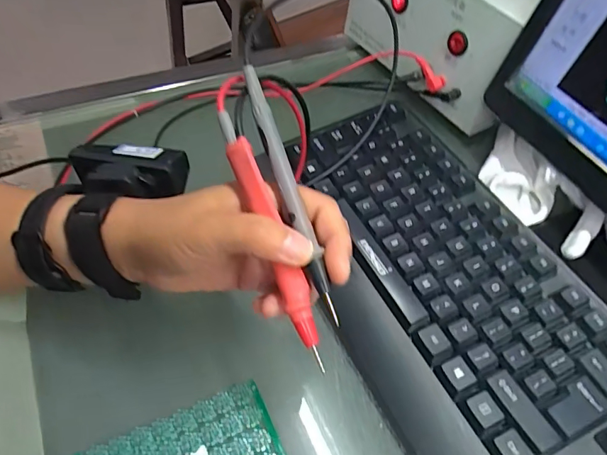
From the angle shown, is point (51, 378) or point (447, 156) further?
point (447, 156)

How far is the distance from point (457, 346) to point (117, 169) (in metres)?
0.24

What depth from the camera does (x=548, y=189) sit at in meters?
0.40

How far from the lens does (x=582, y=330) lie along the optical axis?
1.003 feet

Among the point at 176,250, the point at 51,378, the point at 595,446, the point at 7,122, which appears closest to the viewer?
the point at 176,250

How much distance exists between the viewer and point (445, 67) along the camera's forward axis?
46.2 centimetres

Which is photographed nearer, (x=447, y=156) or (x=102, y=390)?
(x=102, y=390)

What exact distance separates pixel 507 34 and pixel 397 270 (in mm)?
227

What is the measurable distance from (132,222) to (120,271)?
0.04 meters

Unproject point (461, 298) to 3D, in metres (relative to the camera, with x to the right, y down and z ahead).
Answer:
(0.107, 0.048, 0.318)

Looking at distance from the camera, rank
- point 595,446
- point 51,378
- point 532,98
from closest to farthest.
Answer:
1. point 595,446
2. point 51,378
3. point 532,98

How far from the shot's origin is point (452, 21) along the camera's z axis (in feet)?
1.45

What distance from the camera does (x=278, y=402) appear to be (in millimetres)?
310

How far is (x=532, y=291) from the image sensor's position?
321 millimetres

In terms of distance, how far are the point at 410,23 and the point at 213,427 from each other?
42.5 centimetres

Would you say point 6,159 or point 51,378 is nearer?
point 51,378

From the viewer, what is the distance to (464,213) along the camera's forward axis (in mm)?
360

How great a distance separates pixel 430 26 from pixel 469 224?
0.740 ft

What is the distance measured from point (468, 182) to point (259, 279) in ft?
0.66

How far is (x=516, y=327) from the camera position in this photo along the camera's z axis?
30.5 centimetres

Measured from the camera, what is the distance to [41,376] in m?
0.31

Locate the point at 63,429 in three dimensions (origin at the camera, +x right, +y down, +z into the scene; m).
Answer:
(-0.171, 0.144, 0.311)

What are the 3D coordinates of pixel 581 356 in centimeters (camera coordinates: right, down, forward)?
(17.2, 8.0, 29.5)
